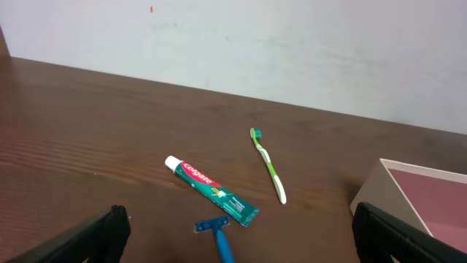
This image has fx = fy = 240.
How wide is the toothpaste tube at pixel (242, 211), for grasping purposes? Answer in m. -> Best guess: 0.023 metres.
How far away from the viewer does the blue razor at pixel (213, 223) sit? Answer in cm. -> Depth: 28.1 centimetres.
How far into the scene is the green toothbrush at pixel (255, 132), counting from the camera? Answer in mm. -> 453 millimetres from the camera.
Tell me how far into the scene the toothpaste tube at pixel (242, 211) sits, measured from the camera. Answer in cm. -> About 29.2 centimetres.
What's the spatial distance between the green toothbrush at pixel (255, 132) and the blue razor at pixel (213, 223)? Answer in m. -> Just about 0.213 metres.
